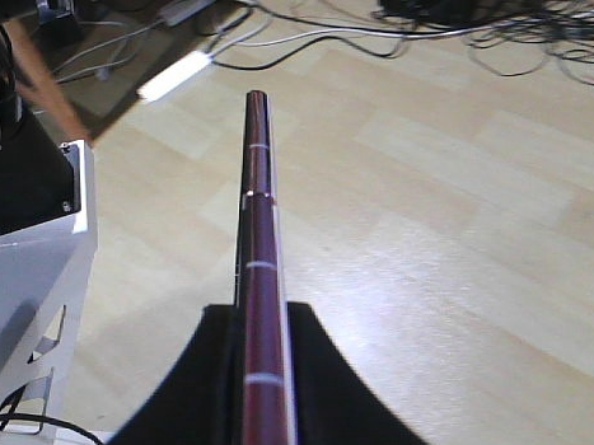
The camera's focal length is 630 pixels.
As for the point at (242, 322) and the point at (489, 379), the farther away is the point at (489, 379).
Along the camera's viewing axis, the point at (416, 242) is 134.3 cm out.
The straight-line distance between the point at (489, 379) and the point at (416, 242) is 30.9 cm.
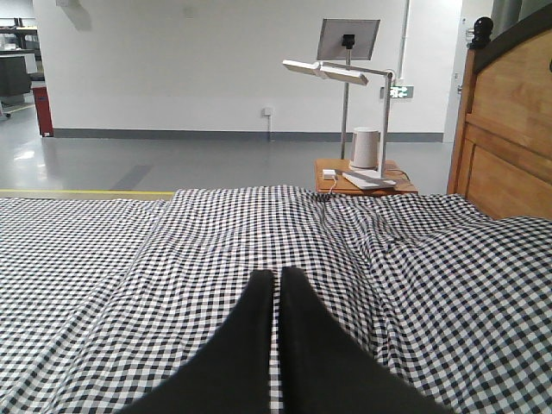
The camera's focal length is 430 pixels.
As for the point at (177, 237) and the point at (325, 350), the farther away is the point at (177, 237).
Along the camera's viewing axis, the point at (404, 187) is 167.7 cm out.
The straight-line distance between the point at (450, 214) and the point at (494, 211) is 11.9 cm.
